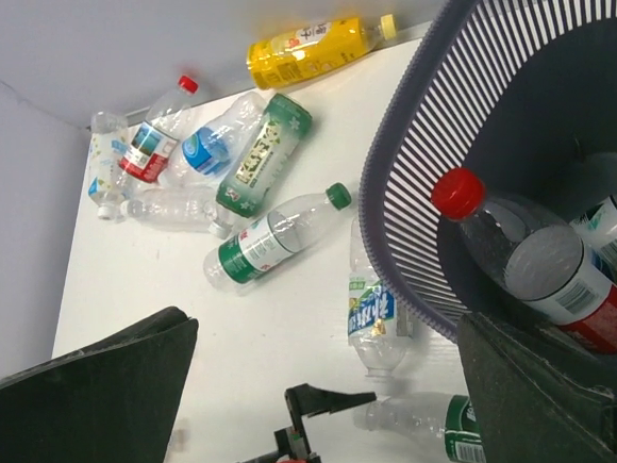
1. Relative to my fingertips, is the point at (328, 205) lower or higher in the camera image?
higher
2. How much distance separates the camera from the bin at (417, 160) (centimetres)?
approximately 28.3 cm
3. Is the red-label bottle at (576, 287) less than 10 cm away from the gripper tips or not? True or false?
false
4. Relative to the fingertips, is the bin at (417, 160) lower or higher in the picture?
higher
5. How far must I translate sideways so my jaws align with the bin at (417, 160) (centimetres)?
right by 5.4 cm
